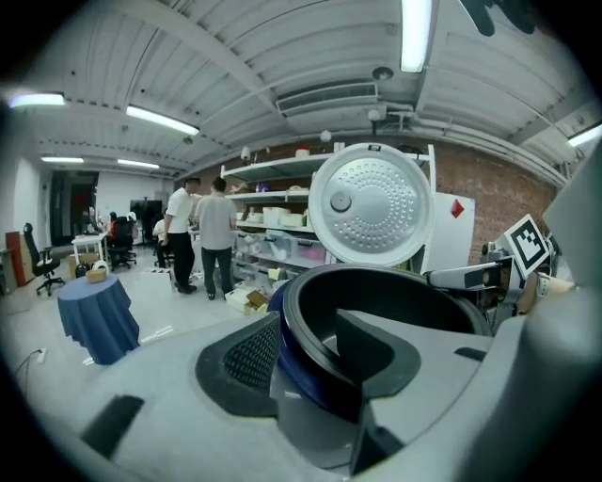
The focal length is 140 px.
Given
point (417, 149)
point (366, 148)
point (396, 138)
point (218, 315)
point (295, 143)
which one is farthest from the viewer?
point (295, 143)

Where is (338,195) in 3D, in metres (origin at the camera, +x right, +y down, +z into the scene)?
(0.065, -0.096, 0.284)

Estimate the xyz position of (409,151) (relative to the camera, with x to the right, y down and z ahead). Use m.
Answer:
(1.070, -0.947, 1.145)

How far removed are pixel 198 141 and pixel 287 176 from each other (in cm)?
249.7

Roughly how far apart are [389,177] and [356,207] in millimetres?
100

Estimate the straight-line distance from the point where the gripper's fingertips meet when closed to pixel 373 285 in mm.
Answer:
101

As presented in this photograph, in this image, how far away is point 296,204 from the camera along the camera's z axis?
7.499 ft

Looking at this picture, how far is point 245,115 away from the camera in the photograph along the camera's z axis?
1.84m

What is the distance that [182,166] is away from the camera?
3.48m

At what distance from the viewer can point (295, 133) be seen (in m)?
2.07

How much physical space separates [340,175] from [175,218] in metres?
2.20

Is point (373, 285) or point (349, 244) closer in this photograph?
point (373, 285)

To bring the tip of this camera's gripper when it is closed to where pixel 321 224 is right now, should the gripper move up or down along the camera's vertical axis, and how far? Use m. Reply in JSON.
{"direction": "up", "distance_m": 0.089}

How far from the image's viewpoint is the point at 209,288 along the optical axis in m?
1.60

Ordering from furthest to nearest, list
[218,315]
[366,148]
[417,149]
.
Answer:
[218,315] > [417,149] > [366,148]

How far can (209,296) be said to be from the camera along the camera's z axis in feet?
5.28

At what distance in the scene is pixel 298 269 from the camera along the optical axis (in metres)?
1.75

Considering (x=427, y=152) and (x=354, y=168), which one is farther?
(x=427, y=152)

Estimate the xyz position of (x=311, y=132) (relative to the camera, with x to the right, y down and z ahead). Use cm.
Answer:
(7.8, -174.7, 194.2)

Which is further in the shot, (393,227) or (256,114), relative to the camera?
(256,114)

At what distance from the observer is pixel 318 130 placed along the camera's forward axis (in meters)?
1.88

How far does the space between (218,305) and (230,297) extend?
249 millimetres

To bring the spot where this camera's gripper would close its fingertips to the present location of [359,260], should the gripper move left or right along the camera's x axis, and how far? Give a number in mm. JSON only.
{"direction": "right", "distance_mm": 98}

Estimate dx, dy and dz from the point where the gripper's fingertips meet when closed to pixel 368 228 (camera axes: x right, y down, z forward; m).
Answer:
(0.119, -0.081, 0.170)

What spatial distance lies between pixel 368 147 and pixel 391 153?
0.171 feet

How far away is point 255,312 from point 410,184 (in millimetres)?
1605

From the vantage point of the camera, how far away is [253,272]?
1874mm
